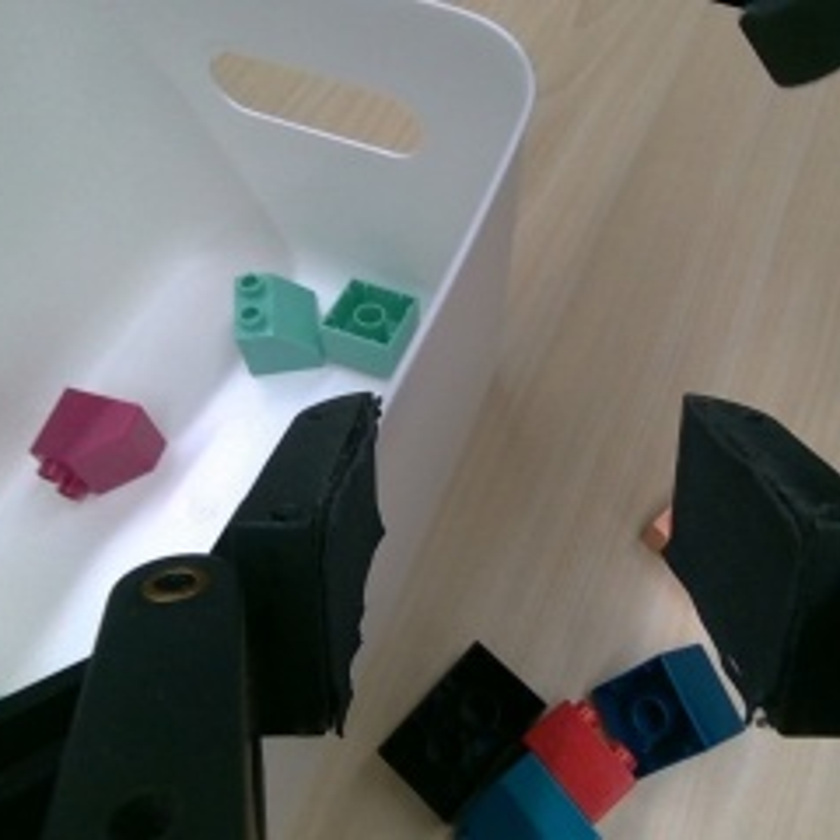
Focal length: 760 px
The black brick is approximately 32mm in width.
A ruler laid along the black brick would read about 46mm.
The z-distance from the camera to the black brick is 248mm.
